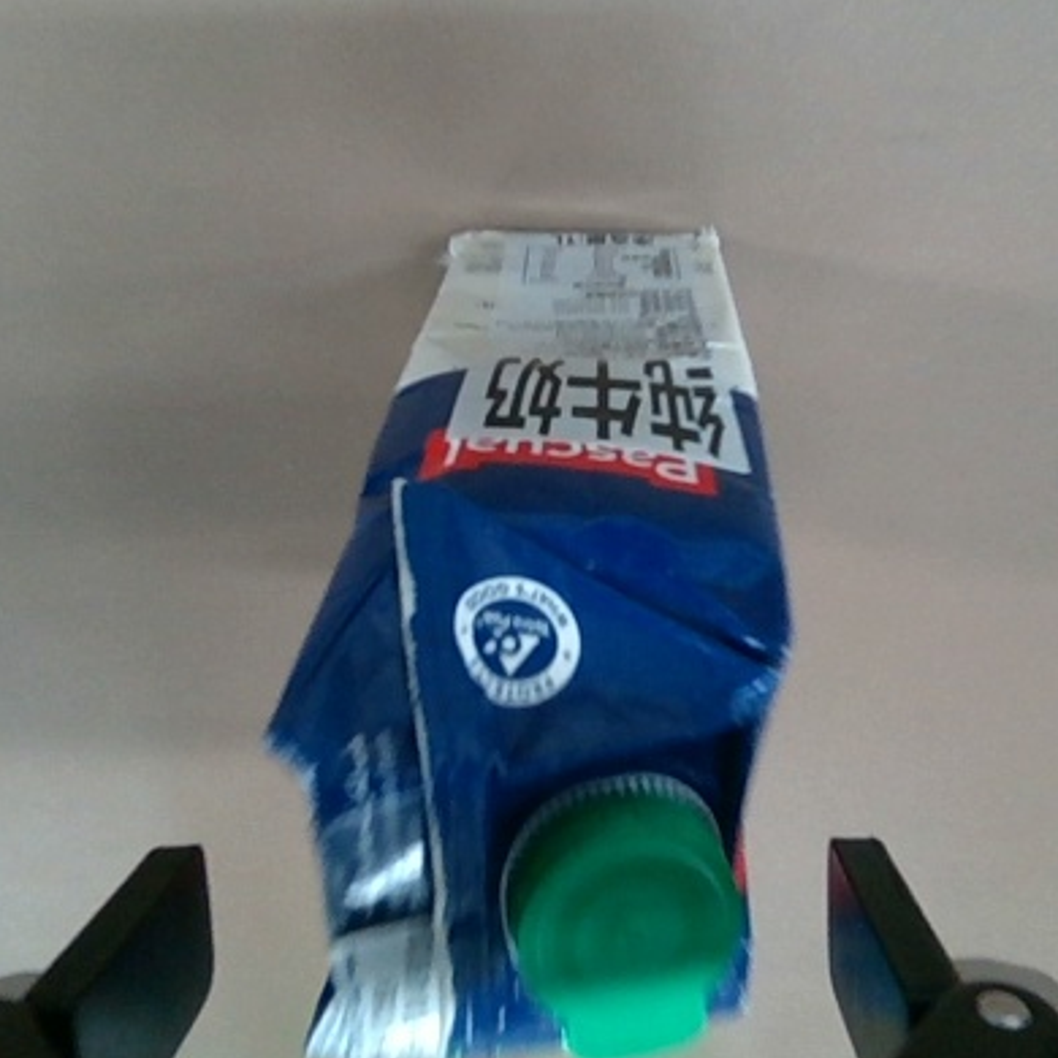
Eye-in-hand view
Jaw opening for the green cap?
around 2.8 cm
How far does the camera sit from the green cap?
around 12.4 cm
